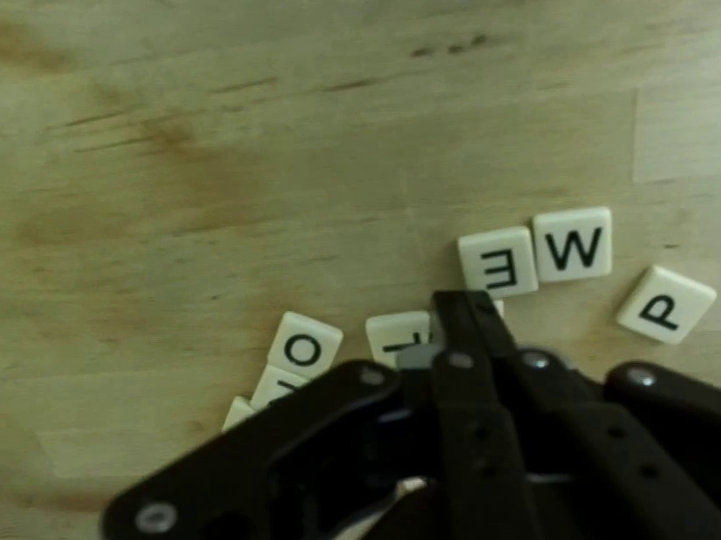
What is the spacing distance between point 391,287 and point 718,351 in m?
0.093

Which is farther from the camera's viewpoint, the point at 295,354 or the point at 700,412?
the point at 295,354

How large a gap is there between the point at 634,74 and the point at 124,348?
0.537 ft

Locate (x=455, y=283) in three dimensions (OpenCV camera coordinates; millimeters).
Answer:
(26, 4, 180)

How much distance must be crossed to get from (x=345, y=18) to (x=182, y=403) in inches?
5.21

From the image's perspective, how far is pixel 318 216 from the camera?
17.3cm

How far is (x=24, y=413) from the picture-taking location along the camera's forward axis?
0.220 meters

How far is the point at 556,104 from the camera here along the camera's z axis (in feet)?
0.505

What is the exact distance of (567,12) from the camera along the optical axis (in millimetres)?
144

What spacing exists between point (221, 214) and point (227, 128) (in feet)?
0.081

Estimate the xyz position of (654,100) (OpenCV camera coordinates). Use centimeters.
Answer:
(6.8, -4.0, 15.2)

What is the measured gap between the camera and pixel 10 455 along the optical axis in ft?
0.757

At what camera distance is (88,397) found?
21.3 centimetres

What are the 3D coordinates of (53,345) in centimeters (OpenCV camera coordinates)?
(-9.9, 2.4, 20.4)

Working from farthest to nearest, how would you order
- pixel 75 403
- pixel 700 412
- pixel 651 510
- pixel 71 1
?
1. pixel 75 403
2. pixel 71 1
3. pixel 700 412
4. pixel 651 510

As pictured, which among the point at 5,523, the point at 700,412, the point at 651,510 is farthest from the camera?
the point at 5,523

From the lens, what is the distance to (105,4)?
15.1 cm

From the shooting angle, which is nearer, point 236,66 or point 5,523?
point 236,66

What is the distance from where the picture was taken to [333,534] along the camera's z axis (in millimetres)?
113

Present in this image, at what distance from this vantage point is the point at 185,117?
0.535ft

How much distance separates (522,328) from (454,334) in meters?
0.049

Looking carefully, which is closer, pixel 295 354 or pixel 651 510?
pixel 651 510

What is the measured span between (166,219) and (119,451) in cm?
9.6
